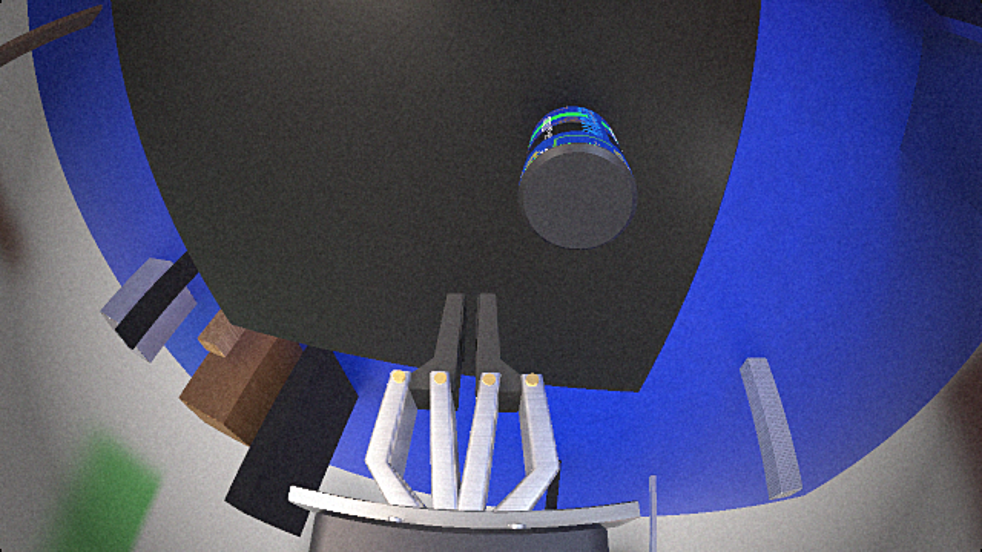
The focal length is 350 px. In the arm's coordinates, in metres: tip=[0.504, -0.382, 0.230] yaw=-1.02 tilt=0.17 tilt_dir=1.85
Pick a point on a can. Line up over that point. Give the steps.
Can: at (576, 181)
Going straight down, the gripper lands at: (518, 157)
Gap right in the image ≈ 0.044 m
Gap up in the image ≈ 0.030 m, ignoring height (the point only appears below the landing spot because of the viewpoint)
Image right, in the arm's axes = (cos(yaw), sin(yaw)) = (cos(-1.02), sin(-1.02)) = (0.523, -0.852)
Image up, in the arm's axes = (-sin(yaw), cos(yaw)) = (0.852, 0.523)
Move = gap right * image right + gap up * image up = 0.044 * (0.523, -0.852) + 0.030 * (0.852, 0.523) = (0.049, -0.022) m
New position = tip + move = (0.504, -0.382) + (0.049, -0.022) = (0.553, -0.404) m
Length of the move = sqrt(0.049^2 + (-0.022)^2) = 0.054 m
Lined up before moving (within 0.02 m)? 0.054 >= 0.02, so no
